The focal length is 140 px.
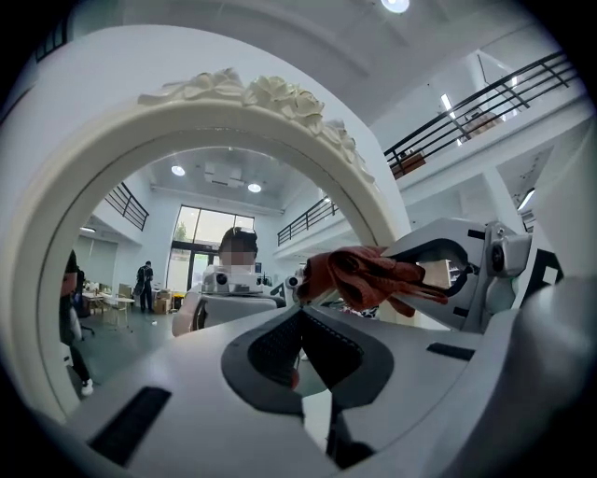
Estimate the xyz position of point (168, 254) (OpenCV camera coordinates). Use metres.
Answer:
(-5.258, 0.692, 4.423)

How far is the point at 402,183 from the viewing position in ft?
6.345

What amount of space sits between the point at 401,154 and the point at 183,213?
780.8 cm

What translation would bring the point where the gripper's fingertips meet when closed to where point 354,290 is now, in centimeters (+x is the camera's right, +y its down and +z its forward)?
(3.9, -0.8, 0.1)

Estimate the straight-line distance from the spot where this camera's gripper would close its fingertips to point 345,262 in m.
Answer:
0.048

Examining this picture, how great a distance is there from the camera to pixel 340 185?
0.657 ft

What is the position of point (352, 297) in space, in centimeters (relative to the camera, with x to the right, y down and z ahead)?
(4.4, 5.1, 11.0)

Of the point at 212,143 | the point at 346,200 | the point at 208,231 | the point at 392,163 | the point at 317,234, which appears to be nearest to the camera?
the point at 212,143

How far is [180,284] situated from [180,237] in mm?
1940

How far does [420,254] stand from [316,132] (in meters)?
0.184

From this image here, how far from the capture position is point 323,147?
166 mm

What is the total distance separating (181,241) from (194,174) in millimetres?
2816

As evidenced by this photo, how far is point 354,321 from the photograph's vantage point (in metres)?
0.074

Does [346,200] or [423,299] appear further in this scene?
[346,200]

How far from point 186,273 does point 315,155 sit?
671.5 centimetres

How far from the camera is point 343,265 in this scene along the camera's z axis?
124 millimetres

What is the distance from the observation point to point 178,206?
4947mm

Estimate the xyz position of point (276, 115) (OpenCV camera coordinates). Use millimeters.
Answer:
(-27, -142, 133)

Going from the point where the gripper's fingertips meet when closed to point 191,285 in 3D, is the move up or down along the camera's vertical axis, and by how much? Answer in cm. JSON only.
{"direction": "down", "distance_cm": 190.1}

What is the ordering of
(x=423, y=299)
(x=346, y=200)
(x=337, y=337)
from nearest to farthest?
(x=337, y=337) → (x=423, y=299) → (x=346, y=200)

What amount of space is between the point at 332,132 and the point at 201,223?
274.98 inches

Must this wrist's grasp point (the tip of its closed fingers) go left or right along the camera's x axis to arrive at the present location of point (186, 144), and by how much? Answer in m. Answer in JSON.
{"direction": "left", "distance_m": 0.138}

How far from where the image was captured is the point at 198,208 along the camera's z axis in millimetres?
5553

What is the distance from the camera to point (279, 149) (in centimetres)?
17.4

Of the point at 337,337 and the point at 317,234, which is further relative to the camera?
the point at 317,234

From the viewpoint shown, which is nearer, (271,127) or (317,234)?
(271,127)

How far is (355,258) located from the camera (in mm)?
119
